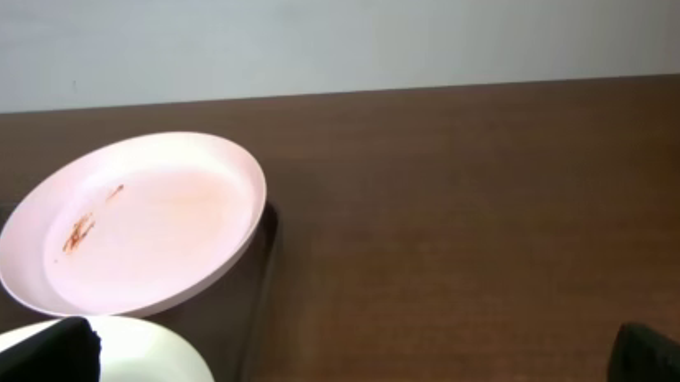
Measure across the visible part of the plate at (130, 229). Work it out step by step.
Real span ≈ 18.1 cm
Edge pixels: (5, 224), (256, 224)
Span in pixels = 256 − 5 = 251 px
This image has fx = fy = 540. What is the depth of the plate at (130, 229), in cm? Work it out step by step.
Depth = focal length × real span / span in pixels = 540 × 18.1 / 251 = 38.9 cm
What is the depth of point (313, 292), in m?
0.346
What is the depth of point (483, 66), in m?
0.614
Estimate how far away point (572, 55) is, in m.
0.607
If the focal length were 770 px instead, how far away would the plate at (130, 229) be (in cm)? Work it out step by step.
Depth = focal length × real span / span in pixels = 770 × 18.1 / 251 = 55.5 cm
